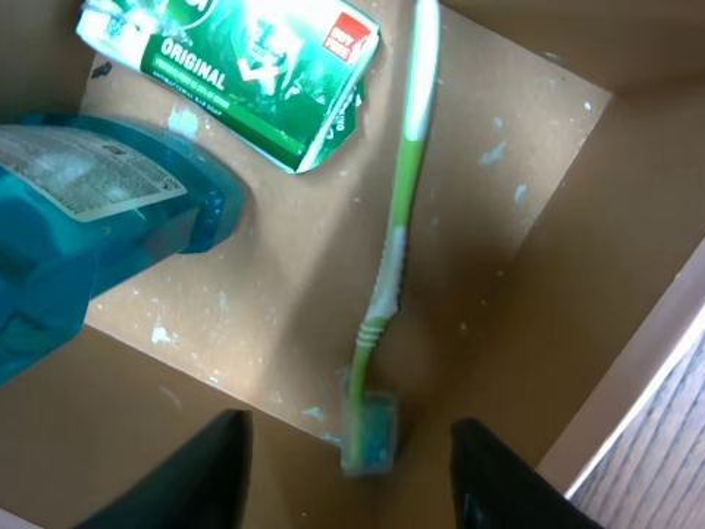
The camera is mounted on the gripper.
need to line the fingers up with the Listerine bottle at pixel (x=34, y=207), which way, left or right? Left
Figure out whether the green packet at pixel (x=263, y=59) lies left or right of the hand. Left
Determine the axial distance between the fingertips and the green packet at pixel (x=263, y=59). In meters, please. About 0.091 m
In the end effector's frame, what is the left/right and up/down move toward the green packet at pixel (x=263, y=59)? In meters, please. Left 0.026 m, up 0.065 m
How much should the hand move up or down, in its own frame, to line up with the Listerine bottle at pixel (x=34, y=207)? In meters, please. Up 0.041 m
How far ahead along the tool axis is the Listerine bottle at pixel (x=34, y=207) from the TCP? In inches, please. About 0.8 in
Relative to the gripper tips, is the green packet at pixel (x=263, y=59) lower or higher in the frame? Higher
